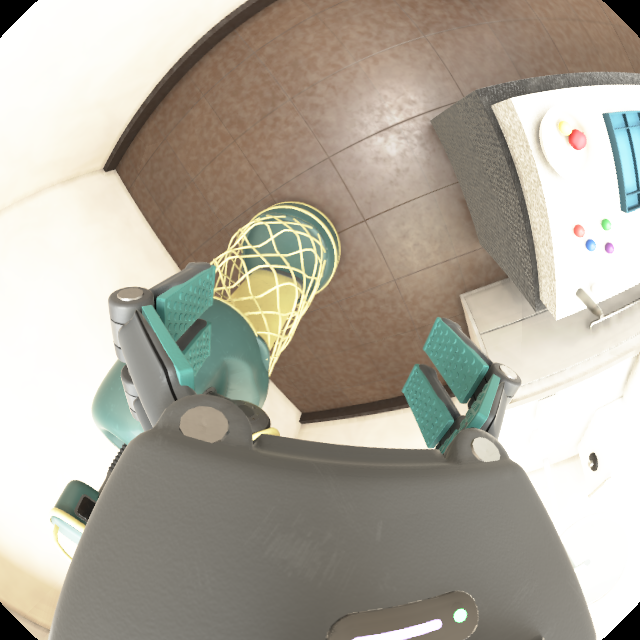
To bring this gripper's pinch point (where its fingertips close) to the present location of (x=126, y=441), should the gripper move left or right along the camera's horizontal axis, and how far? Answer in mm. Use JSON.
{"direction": "left", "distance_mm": 383}

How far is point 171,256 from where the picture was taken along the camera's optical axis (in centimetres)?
174.9

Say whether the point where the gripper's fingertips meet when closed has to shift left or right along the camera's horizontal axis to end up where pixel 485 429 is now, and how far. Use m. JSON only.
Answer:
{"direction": "right", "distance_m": 0.045}

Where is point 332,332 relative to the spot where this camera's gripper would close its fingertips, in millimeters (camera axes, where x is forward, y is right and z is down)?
(1704, 89, 81)

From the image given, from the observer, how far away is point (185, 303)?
0.087 meters

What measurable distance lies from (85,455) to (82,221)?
1449 mm

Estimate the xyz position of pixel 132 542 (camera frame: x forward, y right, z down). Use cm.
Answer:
(1.5, -2.0, 2.4)

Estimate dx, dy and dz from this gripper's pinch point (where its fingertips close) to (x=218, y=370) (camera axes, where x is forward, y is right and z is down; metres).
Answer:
(0.442, -0.242, 0.112)

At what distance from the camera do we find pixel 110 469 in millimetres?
356

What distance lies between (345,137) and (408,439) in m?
2.038

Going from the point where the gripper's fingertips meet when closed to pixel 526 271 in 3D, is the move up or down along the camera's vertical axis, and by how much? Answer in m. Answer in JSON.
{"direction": "up", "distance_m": 0.165}

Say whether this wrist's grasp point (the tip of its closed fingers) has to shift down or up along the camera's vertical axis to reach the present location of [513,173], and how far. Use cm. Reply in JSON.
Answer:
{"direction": "up", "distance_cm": 38.5}

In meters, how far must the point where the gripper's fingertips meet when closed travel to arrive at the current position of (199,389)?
0.469

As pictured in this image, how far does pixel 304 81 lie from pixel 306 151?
1.343 feet

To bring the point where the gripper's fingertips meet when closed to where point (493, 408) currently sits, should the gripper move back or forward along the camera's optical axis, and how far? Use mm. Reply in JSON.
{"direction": "back", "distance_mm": 69}

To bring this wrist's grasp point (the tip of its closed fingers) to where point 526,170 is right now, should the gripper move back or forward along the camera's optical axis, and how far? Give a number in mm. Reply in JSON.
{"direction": "forward", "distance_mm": 266}

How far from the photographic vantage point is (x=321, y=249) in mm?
1176

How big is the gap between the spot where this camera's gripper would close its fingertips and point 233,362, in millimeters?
557

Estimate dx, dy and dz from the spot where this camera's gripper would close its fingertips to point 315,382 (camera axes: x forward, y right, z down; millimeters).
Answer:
(2082, -40, 540)

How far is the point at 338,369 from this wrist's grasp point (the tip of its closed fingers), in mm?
1963
